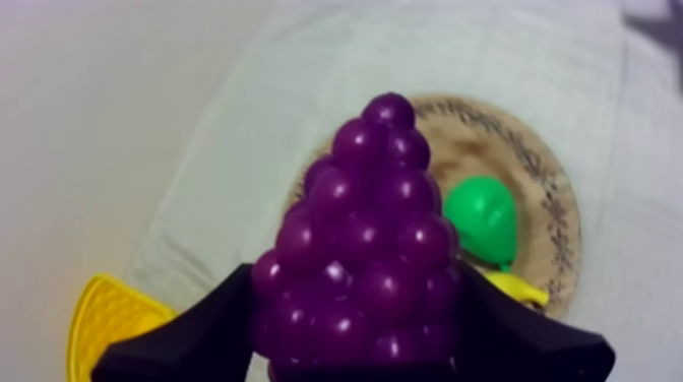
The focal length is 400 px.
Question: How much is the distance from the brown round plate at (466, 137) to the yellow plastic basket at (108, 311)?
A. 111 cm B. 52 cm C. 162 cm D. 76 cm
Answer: B

